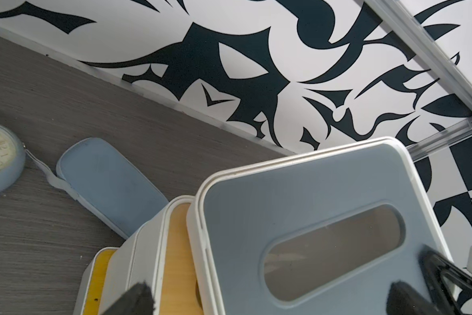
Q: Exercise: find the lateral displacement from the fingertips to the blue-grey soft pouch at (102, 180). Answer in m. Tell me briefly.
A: 0.240 m left or so.
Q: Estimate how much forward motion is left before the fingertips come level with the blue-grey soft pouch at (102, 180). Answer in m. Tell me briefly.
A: 0.269 m forward.
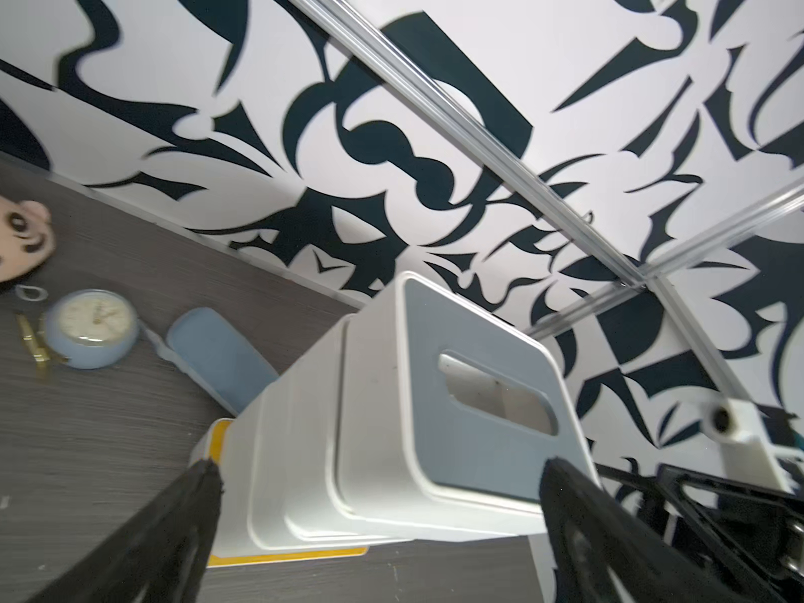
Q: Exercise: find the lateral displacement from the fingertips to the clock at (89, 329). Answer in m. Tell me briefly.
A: 0.327 m left or so.
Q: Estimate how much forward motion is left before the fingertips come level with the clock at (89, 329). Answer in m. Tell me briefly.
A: 0.263 m forward.
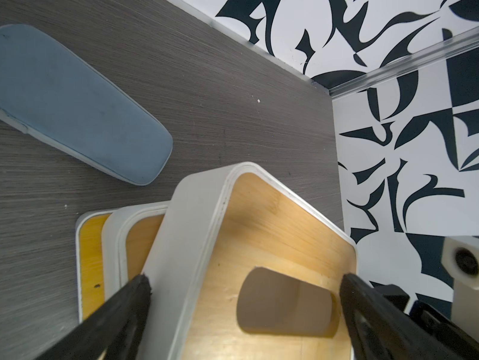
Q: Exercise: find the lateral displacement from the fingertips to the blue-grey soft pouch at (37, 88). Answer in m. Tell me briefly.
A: 0.184 m left or so.
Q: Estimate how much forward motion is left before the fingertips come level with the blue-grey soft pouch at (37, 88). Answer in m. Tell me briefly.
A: 0.131 m forward.
